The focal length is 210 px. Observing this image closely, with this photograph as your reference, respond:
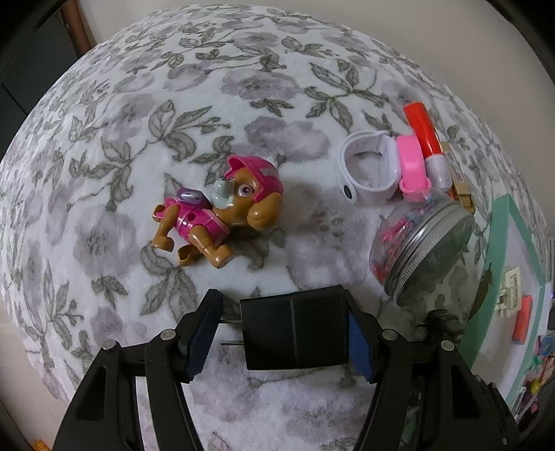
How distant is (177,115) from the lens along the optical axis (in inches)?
5.70

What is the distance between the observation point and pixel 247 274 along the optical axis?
0.12m

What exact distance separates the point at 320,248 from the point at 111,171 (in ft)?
0.57

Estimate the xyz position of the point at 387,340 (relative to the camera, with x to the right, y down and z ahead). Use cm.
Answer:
(4.3, 4.0, 6.8)

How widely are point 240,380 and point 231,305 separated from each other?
0.159ft

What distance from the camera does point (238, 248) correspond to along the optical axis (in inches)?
4.94

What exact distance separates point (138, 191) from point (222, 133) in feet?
0.25

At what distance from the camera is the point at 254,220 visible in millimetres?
102

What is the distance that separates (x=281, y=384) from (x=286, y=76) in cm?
25.3

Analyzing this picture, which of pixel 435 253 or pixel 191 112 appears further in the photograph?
pixel 191 112

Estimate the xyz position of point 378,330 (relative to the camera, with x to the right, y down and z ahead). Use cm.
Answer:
(4.2, 3.8, 7.6)

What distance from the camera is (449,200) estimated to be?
7.9 centimetres

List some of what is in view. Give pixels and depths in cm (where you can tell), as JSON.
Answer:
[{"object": "black plug adapter", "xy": [295, 333], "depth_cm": 9.2}, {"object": "pink band", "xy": [413, 163]}, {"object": "red marker", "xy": [421, 128], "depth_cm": 11.0}, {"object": "white band", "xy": [368, 170]}, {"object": "metal lid", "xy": [423, 243], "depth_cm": 7.6}]

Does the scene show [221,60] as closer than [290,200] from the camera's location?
No

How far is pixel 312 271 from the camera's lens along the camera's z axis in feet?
0.41

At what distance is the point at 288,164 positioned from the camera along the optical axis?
0.14 m

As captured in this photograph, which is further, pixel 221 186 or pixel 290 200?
pixel 290 200

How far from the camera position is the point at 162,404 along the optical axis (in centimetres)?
3.8
